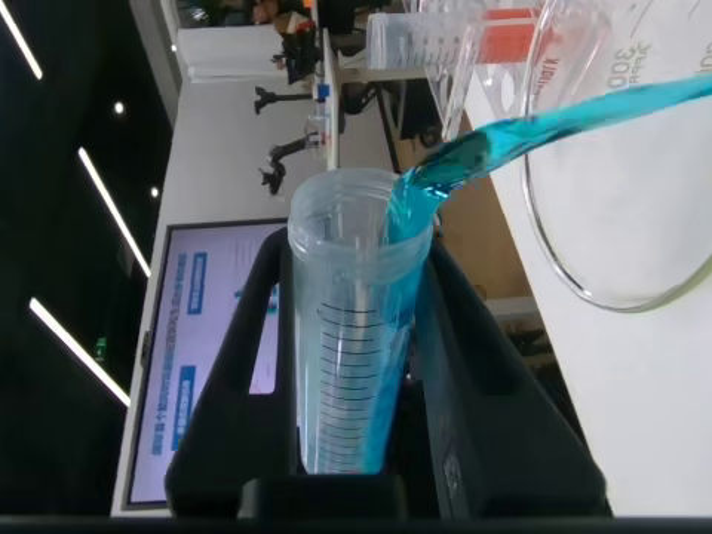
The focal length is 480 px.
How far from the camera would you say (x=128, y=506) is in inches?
97.17

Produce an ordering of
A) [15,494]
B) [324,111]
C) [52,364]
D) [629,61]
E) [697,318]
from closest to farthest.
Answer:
[697,318]
[629,61]
[324,111]
[15,494]
[52,364]

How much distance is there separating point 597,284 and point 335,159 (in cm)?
239.1

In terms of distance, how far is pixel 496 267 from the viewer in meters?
2.328

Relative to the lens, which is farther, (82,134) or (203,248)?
(82,134)

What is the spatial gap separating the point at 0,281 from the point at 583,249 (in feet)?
13.743

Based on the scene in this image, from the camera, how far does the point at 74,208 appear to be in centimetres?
420.1

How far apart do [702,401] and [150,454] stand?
2.911 m

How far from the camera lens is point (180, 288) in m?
3.149

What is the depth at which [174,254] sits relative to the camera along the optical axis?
330.8 cm

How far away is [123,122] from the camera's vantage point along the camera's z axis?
196.97 inches

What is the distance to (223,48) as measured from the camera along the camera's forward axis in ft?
15.421

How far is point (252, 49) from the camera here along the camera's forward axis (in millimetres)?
4678

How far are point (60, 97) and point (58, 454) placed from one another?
10.408 ft

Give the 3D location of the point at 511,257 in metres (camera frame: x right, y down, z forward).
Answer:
(0.671, -0.042, 2.162)

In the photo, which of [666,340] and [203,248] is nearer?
[666,340]

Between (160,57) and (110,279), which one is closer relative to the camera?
(110,279)

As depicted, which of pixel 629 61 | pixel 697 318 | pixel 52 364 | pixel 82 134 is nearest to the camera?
pixel 697 318

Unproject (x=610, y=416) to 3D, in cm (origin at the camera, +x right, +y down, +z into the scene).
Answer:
(14.4, 8.5, 28.5)

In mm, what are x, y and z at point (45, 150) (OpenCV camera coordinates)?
(-2726, -1023, 3940)

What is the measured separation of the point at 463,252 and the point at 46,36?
13.776 ft

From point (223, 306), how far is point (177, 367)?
1.550 feet

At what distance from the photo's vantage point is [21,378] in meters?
3.448
